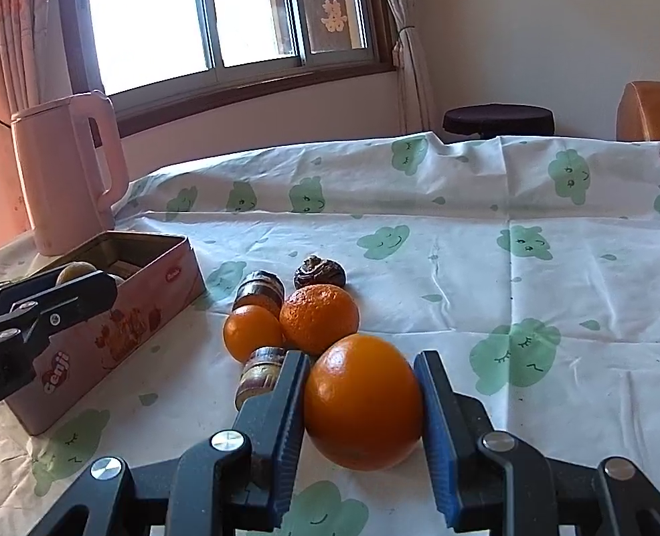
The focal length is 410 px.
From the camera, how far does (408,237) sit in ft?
1.203

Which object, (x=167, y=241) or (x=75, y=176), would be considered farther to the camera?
(x=75, y=176)

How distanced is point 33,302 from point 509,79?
2.574 meters

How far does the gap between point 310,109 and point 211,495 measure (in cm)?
193.4

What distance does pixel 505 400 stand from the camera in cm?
17.9

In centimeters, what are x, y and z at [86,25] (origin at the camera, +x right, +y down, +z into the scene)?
(-81.4, -77.9, 99.6)

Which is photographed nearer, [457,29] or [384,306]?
[384,306]

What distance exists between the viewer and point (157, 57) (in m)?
1.308

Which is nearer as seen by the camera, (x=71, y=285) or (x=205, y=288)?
(x=71, y=285)

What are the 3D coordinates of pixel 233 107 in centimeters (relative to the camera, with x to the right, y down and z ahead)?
(-39.1, -63.2, 151.4)

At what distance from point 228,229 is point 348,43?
208.3cm

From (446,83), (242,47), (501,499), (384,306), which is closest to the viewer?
(501,499)

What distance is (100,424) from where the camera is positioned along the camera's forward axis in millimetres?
209

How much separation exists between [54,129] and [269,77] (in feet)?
4.629

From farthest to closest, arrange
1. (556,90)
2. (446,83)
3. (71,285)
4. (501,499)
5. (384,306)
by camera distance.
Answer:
(446,83)
(556,90)
(384,306)
(71,285)
(501,499)

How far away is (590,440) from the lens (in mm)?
147

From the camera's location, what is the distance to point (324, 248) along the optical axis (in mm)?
373

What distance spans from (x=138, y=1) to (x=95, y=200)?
45.75 inches

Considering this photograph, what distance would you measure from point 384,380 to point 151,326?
242 millimetres

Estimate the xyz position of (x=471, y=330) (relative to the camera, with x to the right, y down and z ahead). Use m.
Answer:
(0.084, 0.038, 0.233)

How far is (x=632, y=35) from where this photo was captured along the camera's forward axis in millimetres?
1515

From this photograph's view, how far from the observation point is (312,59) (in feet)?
6.107

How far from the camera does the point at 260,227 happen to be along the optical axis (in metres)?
0.448
